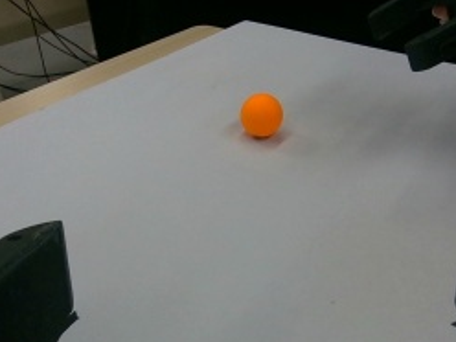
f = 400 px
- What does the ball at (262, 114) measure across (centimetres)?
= 3.9
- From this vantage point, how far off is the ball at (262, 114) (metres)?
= 0.366
